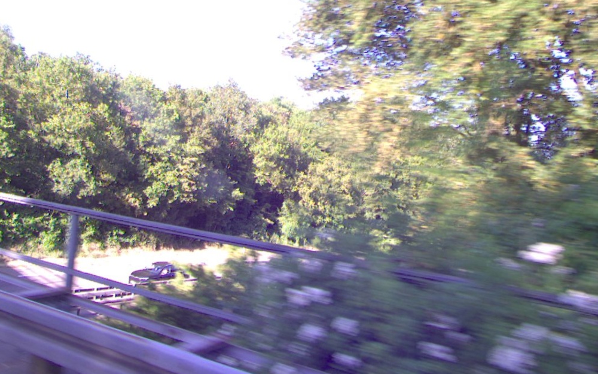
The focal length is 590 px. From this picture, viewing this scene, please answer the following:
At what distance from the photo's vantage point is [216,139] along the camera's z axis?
66.7m

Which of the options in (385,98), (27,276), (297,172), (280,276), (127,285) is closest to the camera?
(280,276)

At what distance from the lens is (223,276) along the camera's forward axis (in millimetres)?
8153

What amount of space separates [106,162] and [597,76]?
4612cm

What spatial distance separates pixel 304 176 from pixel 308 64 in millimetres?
57776

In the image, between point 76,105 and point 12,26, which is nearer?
point 76,105

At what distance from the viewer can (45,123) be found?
4834cm

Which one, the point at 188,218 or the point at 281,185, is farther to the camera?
the point at 281,185

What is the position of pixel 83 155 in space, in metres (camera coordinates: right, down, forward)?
(-17.07, -2.41, 46.09)

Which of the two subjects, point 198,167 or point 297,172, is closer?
point 198,167

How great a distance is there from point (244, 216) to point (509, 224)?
64.1m

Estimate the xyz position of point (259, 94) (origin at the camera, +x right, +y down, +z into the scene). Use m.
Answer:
(-4.85, -10.72, 71.44)

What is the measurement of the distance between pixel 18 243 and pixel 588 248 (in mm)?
46662

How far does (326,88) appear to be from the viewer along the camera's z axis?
652 inches

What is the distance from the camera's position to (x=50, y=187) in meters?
47.1

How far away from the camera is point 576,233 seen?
5.25m

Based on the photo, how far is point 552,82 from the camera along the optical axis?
9.67m

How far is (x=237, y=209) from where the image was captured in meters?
70.8

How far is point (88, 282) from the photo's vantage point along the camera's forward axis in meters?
39.0

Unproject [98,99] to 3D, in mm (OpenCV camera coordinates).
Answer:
(-17186, -7196, 50081)

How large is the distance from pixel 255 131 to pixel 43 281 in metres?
35.9

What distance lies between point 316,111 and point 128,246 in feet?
134

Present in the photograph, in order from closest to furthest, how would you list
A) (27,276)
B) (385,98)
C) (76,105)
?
(385,98), (27,276), (76,105)
